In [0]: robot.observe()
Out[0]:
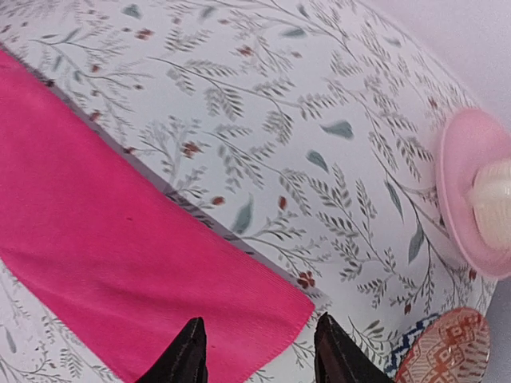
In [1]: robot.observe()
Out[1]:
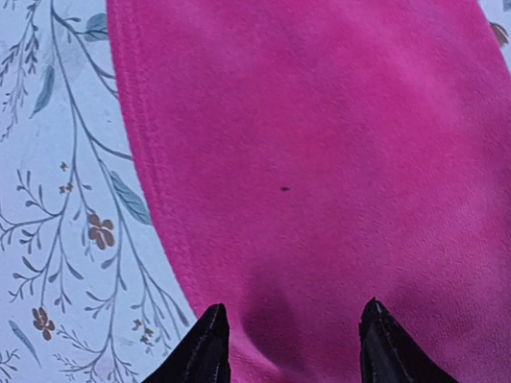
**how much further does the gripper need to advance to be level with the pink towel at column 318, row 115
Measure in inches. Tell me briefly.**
About 1.8 in along the axis.

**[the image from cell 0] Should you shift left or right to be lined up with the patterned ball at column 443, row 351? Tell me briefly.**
Confirmed: right.

